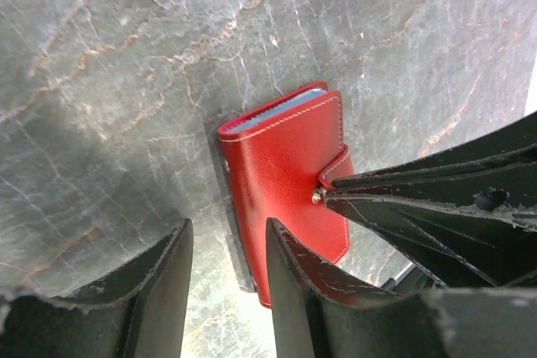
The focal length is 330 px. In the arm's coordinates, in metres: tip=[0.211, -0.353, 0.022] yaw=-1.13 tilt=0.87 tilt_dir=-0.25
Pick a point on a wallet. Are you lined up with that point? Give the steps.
Wallet: at (282, 142)
Where the gripper would land if lowered straight down: (210, 218)
Gap right in the image ≈ 0.031 m
Gap up in the image ≈ 0.036 m
Image right, in the arm's axes = (cos(yaw), sin(yaw)) = (cos(-1.13), sin(-1.13)) = (0.427, -0.904)
Image up, in the arm's axes = (-sin(yaw), cos(yaw)) = (0.904, 0.427)
Move = gap right × image right + gap up × image up = 0.031 × (0.427, -0.904) + 0.036 × (0.904, 0.427) = (0.046, -0.013) m
Target = tip + move = (0.211, -0.353) + (0.046, -0.013) = (0.257, -0.366) m
Length of the move = √(0.046² + (-0.013)²) = 0.048 m
Lined up (within 0.02 m)? 0.048 ≥ 0.02, so no
